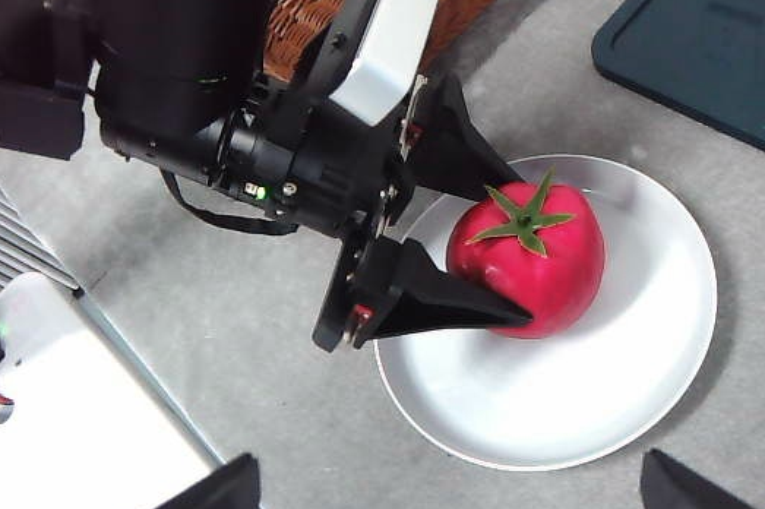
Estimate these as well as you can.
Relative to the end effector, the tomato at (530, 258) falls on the right.
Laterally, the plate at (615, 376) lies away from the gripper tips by 0.08 metres right.
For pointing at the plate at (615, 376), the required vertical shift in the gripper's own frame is down.
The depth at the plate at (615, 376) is 0.34 metres.
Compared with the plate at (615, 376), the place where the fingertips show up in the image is lower.
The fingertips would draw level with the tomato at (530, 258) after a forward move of 0.19 metres.
